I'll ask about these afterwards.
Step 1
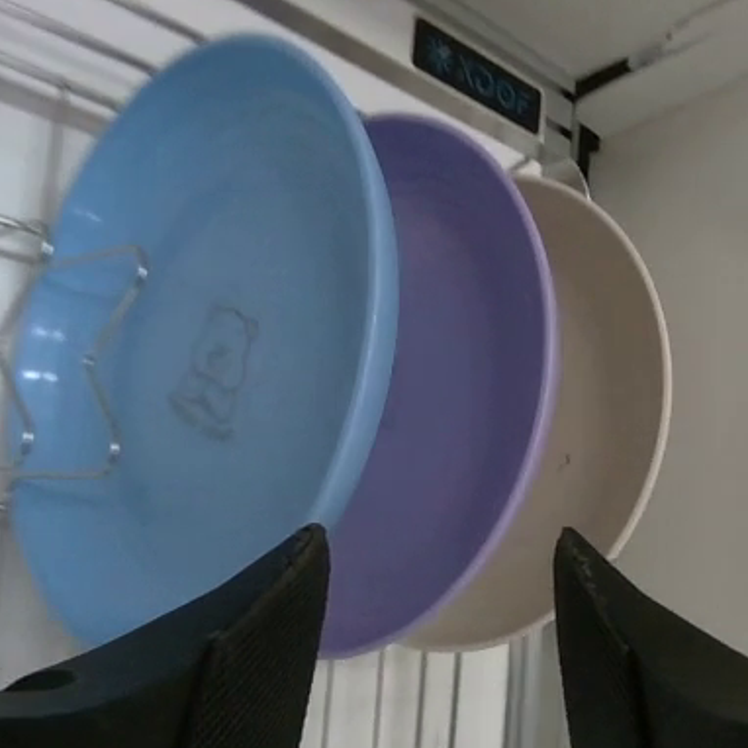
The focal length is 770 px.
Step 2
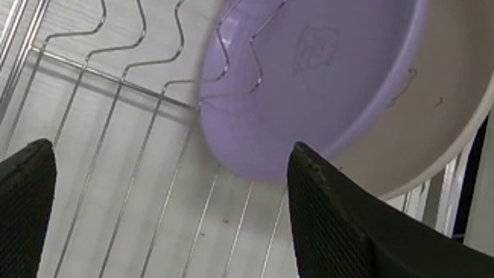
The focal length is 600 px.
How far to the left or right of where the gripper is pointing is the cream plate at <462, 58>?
Right by 16.6 centimeters

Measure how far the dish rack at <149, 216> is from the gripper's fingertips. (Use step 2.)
31.2 centimeters

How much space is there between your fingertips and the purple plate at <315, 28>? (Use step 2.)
26.3 centimeters

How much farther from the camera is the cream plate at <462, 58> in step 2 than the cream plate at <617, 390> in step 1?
7.3 centimeters

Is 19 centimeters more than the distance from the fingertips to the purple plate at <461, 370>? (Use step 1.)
Yep

